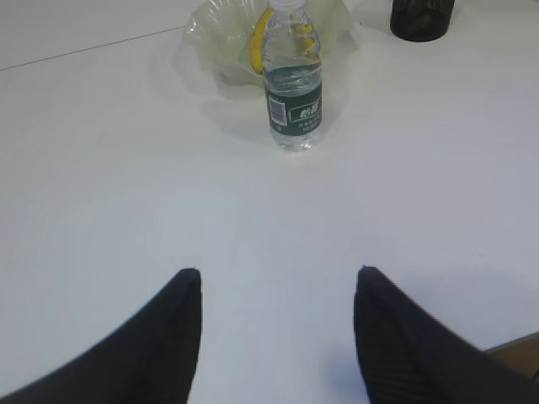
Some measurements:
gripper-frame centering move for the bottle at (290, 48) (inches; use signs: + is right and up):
[0.6, 2.2]
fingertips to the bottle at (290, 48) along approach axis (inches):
11.7
